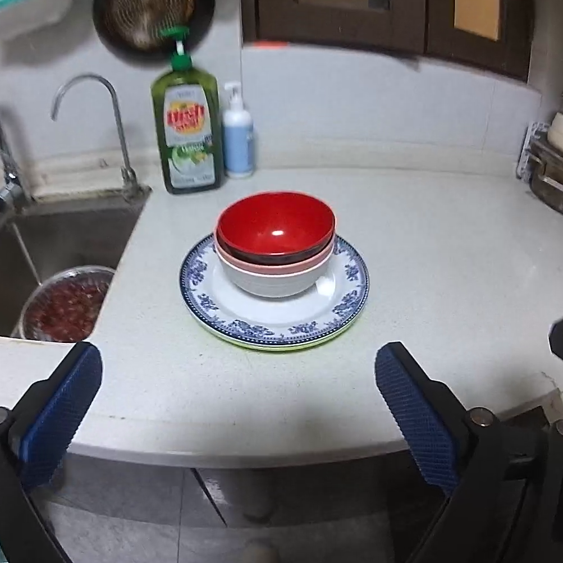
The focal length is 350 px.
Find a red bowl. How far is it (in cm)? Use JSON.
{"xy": [284, 227], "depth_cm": 38.8}
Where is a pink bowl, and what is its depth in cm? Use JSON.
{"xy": [325, 252], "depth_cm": 32.4}
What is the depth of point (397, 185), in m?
0.61
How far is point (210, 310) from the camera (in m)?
0.35
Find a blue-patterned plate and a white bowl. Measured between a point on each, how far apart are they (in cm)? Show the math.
Blue-patterned plate: pixel (315, 316), depth ~ 33.7 cm
White bowl: pixel (265, 285), depth ~ 33.2 cm
Offset across the image ~ 6.1 cm
Depth offset = 33.7 - 33.2 = 0.5 cm
Straight-line distance = sqrt(offset across the image**2 + depth offset**2) = sqrt(6.1**2 + 0.5**2) = 6.1 cm
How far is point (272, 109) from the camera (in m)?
0.63
